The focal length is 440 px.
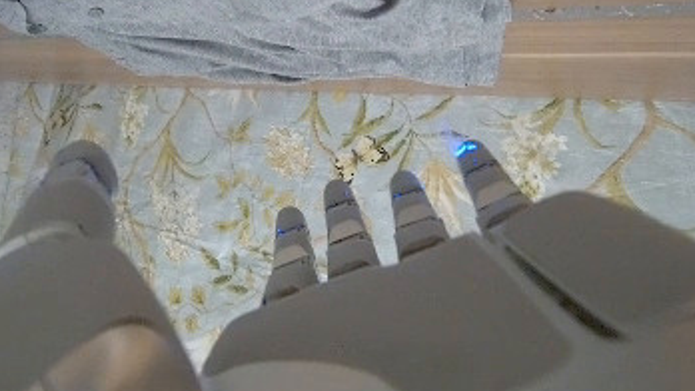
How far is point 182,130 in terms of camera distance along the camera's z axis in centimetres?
76.4

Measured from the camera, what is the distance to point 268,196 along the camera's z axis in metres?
0.707

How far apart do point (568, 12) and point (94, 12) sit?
0.395 meters

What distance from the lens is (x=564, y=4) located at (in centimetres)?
32.4

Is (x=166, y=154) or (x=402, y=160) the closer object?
(x=402, y=160)

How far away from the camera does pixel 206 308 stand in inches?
29.09

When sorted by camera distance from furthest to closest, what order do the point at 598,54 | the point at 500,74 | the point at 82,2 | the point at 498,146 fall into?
the point at 498,146, the point at 500,74, the point at 598,54, the point at 82,2

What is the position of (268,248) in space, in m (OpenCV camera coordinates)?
(-0.129, 0.077, 0.705)

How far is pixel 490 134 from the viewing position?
607mm

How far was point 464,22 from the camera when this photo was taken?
0.310m

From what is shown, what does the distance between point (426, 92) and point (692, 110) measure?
29.5 centimetres

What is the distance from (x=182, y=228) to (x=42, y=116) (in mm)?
438

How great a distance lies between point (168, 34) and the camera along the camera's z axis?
0.430m

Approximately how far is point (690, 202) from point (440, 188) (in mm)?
270

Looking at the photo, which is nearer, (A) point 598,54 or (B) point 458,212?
(A) point 598,54

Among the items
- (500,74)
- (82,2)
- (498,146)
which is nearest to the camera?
(82,2)

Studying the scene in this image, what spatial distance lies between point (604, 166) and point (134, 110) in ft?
2.487

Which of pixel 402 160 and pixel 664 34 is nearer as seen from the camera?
pixel 664 34

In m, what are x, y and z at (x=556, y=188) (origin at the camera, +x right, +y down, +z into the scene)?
(0.255, -0.010, 0.582)

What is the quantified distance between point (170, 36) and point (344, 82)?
0.258 m

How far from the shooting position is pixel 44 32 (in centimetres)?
42.7

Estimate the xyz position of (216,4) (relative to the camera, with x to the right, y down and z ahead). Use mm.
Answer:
(-109, -145, 350)

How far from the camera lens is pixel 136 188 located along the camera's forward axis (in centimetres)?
79.4
